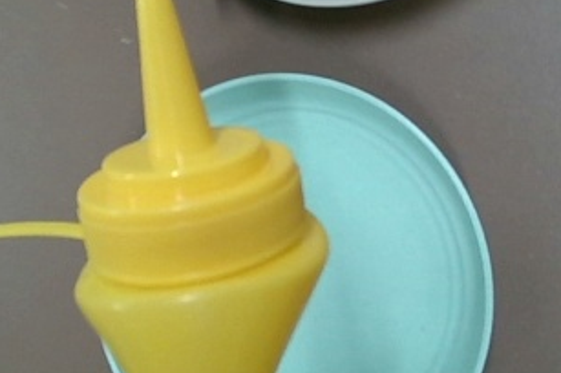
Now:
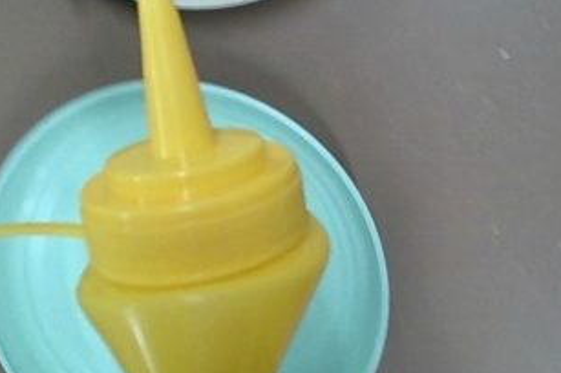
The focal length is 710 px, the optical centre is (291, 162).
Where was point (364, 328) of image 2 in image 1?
[465, 349]
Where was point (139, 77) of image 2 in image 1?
[269, 79]
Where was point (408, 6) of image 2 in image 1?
[537, 20]
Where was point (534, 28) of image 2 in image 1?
out of view
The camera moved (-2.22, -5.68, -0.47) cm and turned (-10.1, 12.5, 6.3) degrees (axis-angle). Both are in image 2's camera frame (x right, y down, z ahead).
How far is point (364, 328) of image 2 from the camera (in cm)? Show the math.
Match in image 1: (465, 349)
Lens distortion: small
Corrected for the turn = (465, 349) rotated by (10.1, -12.5, -6.3) degrees = (316, 205)
Shift in y = 205 - 328 = -123 px
Pixels from centre = 205 - 162 = 43 px
Depth = (focal length × move down - pixels from centre × move ahead) / shift = (710 × (-5.68) - 43 × (-0.47)) / (-123) = (-4032.8 - (-20.21)) / (-123) = -4012.59 / (-123) = 32.6 cm
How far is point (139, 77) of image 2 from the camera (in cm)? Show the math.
Match in image 1: (269, 79)
Lens distortion: small
Corrected for the turn = (269, 79) rotated by (10.1, -12.5, -6.3) degrees = (89, -45)
Shift in y = -45 - 77 = -122 px
Pixels from centre = -45 - 162 = -207 px
Depth = (focal length × move down - pixels from centre × move ahead) / shift = (710 × (-5.68) - (-207) × (-0.47)) / (-122) = (-4032.8 - 97.29) / (-122) = -4130.09 / (-122) = 33.9 cm
